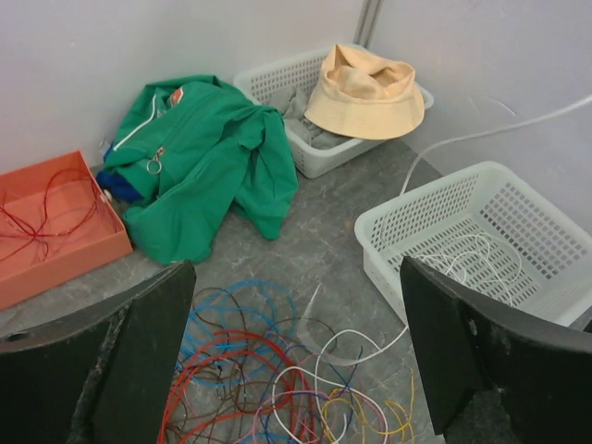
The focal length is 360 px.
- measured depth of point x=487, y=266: 0.624 meters.
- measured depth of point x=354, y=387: 0.478 meters.
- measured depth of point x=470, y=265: 0.619 meters.
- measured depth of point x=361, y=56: 0.726 meters.
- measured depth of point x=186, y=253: 0.527 meters.
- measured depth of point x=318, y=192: 0.676 meters.
